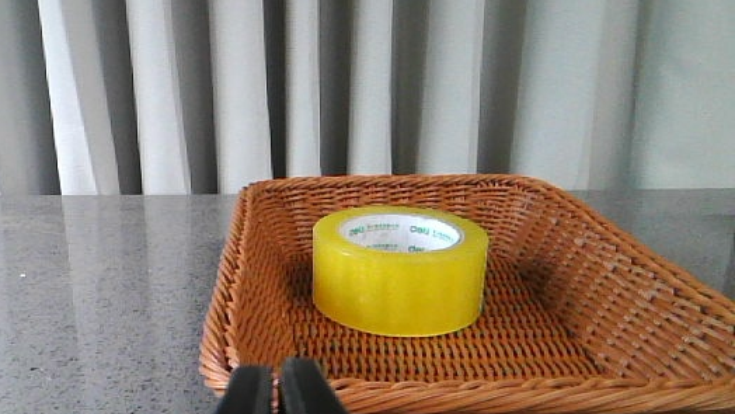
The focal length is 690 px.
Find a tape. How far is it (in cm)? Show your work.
Pixel: (399, 271)
Edge pixels: (313, 265), (486, 277)
Size in pixels = √((486 − 313)² + (277 − 265)²) = 173 px
Physical size ≈ 10.9 cm
Depth = focal length × physical size / size in pixels = 690 × 10.9 / 173 = 43.5 cm
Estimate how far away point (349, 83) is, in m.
0.766
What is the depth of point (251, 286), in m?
0.384
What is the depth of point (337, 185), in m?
0.554
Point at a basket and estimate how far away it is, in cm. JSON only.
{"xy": [441, 409], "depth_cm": 25.5}
